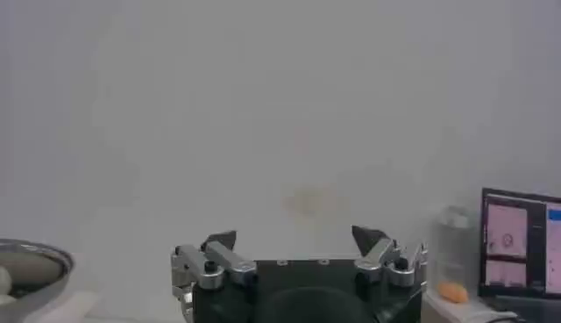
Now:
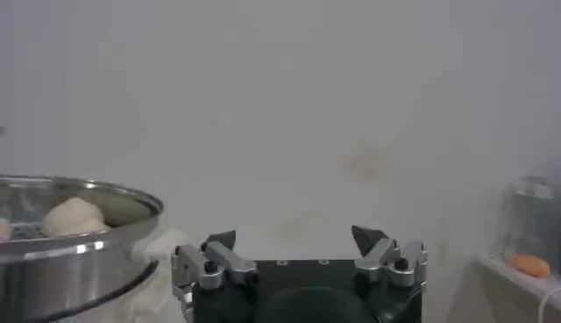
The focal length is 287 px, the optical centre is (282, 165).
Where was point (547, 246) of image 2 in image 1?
[468, 271]
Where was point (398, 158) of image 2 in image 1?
[332, 194]
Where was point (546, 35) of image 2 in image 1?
[454, 82]
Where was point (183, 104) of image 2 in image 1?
[116, 146]
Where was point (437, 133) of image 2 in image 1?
[368, 170]
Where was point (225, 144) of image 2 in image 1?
[161, 186]
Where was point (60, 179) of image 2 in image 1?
out of view
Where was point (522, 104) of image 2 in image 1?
[440, 141]
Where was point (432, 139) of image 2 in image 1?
[363, 175]
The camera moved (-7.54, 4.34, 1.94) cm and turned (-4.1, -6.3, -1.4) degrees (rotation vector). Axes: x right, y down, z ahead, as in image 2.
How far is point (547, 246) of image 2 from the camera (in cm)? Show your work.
Match in image 1: (468, 271)
Lens distortion: small
Corrected for the turn = (468, 271) rotated by (4.1, 6.3, 1.4) degrees = (508, 261)
Shift in x = 508 - 547 = -39 px
Pixels from centre = 508 - 282 = 226 px
Depth = (focal length * move right - pixels from centre * move ahead) / shift = (287 * (-7.54) - 226 * 1.94) / (-39) = (-2163.98 - 438.44) / (-39) = -2602.42 / (-39) = 66.7 cm
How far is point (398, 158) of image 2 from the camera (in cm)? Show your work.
Match in image 1: (332, 194)
Lens distortion: small
Corrected for the turn = (332, 194) rotated by (4.1, 6.3, 1.4) degrees = (364, 175)
Shift in x = 364 - 398 = -34 px
Pixels from centre = 364 - 282 = 82 px
Depth = (focal length * move right - pixels from centre * move ahead) / shift = (287 * (-7.54) - 82 * 1.94) / (-34) = (-2163.98 - 159.08) / (-34) = -2323.06 / (-34) = 68.3 cm
